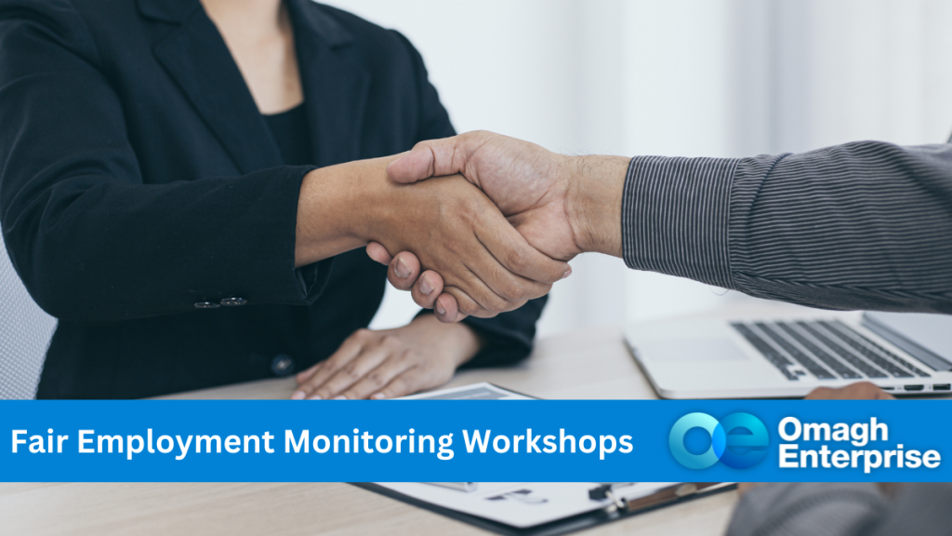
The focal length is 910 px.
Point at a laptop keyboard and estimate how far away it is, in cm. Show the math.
Pixel: (824, 351)
Edges: (730, 324), (928, 376)
Apparent size = sqrt((928 - 730)^2 + (376 - 324)^2) = 205 px
Actual size ≈ 18.0 cm
Distance = focal length * actual size / apparent size = 910 * 18.0 / 205 = 79.9 cm
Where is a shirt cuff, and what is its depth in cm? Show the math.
Pixel: (679, 217)
Edges: (665, 156), (692, 278)
Apparent size = sqrt((692 - 665)^2 + (278 - 156)^2) = 125 px
Actual size ≈ 9.3 cm
Distance = focal length * actual size / apparent size = 910 * 9.3 / 125 = 67.7 cm
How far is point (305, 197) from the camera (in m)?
0.687
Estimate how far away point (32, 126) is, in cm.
74.3
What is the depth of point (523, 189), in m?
0.750
